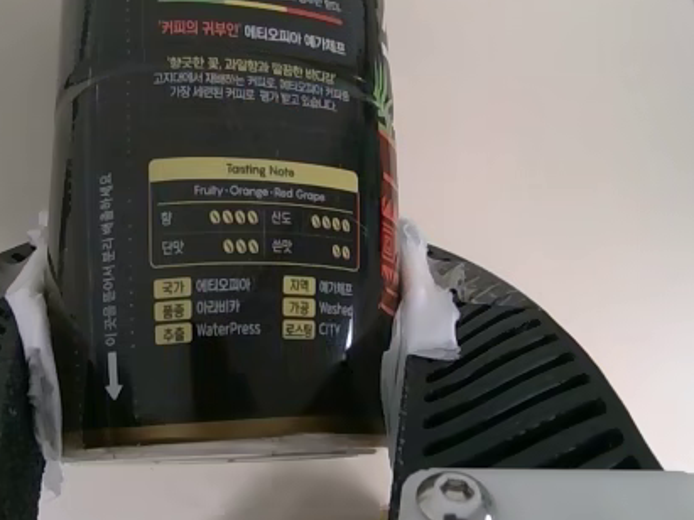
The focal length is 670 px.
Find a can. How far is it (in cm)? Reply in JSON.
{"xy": [225, 294], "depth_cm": 9.2}
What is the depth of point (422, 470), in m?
0.07
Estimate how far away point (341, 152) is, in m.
0.10
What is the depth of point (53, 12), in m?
0.18
